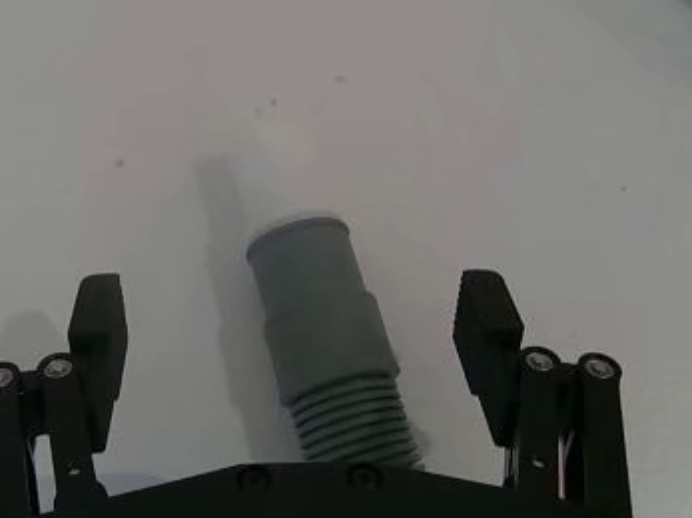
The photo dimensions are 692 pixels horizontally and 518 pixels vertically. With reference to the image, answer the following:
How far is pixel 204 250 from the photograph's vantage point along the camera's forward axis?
0.659ft

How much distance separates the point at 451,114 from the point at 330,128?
0.033 m

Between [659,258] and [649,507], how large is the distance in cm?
5.9

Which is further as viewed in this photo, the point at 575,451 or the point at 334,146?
the point at 334,146

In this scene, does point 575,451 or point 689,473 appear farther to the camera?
point 689,473

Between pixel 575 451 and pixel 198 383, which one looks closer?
pixel 575 451

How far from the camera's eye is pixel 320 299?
0.180 m

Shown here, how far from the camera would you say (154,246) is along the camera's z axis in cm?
20.0

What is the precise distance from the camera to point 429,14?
0.747ft

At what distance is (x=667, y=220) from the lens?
0.208 m

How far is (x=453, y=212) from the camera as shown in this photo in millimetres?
207

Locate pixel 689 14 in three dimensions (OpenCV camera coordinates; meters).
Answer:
(0.098, -0.070, 0.230)

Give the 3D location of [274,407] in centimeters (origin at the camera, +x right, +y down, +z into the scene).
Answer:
(-1.7, 3.5, 19.0)

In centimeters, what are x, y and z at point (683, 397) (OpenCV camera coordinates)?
(7.9, 3.2, 19.5)

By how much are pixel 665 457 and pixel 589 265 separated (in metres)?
0.047

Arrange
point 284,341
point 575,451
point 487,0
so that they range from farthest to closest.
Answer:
point 487,0
point 284,341
point 575,451

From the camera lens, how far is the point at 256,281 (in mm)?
198

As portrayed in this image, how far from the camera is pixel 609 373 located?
0.147 m

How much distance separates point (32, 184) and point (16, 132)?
0.057 ft

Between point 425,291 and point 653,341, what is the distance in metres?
0.055

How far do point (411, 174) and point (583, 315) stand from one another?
55 mm

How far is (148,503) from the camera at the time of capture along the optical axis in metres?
0.112

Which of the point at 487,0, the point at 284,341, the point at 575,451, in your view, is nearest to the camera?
the point at 575,451
